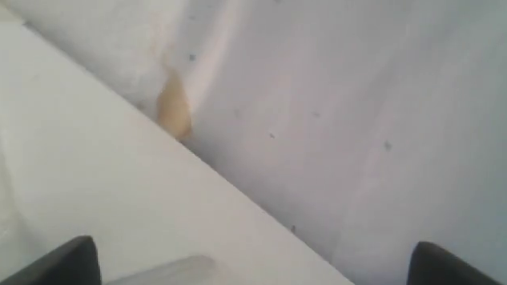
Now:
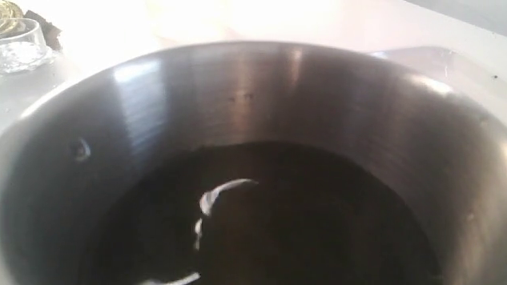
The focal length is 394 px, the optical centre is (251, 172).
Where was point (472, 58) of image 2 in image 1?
[243, 261]
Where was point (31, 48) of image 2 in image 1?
out of view
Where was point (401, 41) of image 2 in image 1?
[193, 236]
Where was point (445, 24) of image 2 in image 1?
[237, 205]
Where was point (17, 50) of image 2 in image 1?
out of view
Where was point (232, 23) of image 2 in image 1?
[35, 214]
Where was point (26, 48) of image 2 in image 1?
out of view
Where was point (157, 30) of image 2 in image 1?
out of view
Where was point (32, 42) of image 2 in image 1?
out of view
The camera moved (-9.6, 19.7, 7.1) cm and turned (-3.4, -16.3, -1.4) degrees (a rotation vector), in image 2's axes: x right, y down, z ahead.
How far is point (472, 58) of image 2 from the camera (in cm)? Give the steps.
In image 1: (243, 261)
Lens distortion: small
Corrected for the turn = (243, 261) rotated by (3.4, 16.3, 1.4) degrees = (355, 240)
Disparity in y = 240 - 58 = 182 px
Pixels from centre = 240 - 172 = 68 px
Depth = (focal length × move down - pixels from centre × move ahead) / disparity = (394 × 19.7 - 68 × 7.1) / 182 = (7761.8 - 482.8) / 182 = 7279 / 182 = 40.0 cm
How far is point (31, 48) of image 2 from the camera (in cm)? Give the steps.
In image 1: out of view, so can't triangulate
Depth ≈ 25.1 cm
